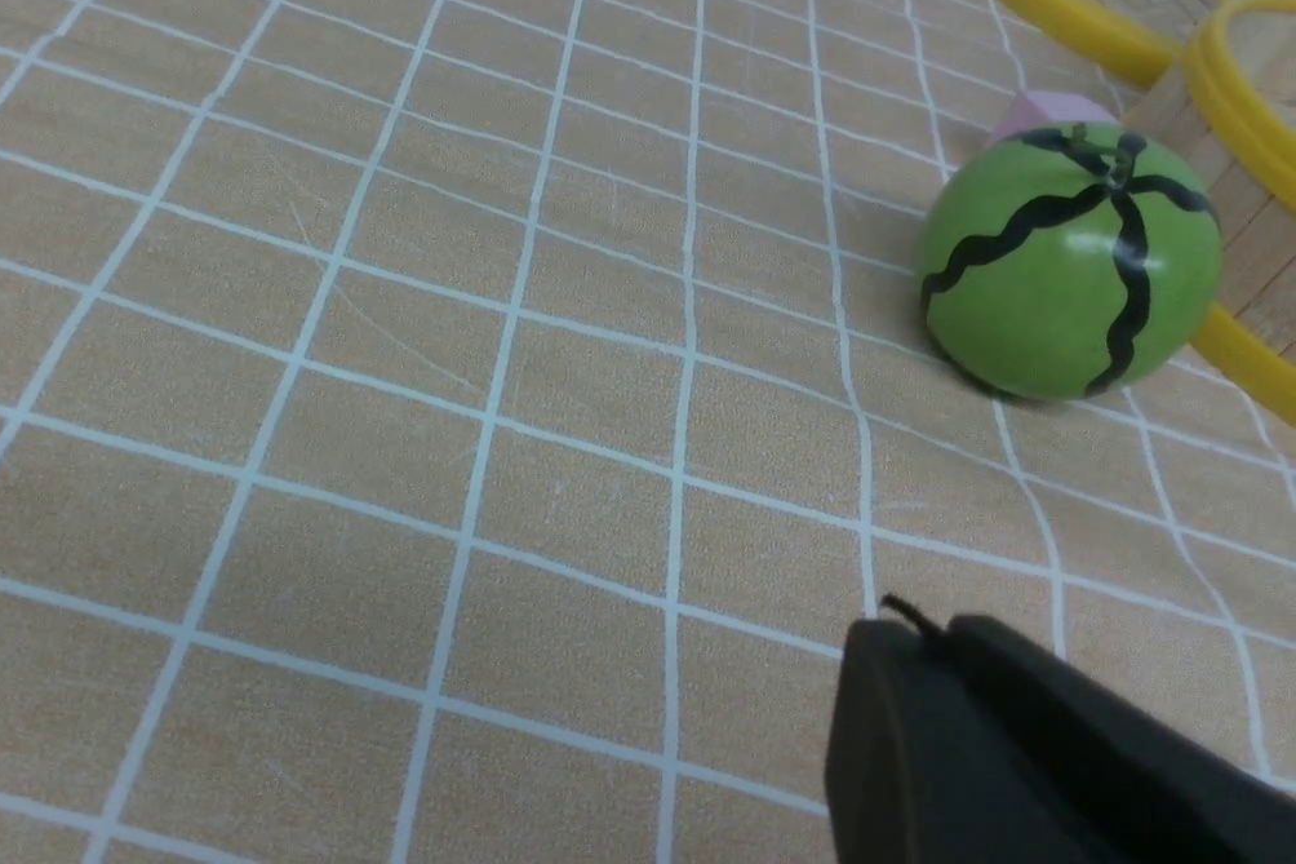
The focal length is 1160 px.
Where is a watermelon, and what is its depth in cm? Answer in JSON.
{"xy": [1069, 248], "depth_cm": 29.4}
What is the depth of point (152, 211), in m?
0.29
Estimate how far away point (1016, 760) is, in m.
0.09
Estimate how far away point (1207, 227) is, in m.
0.30
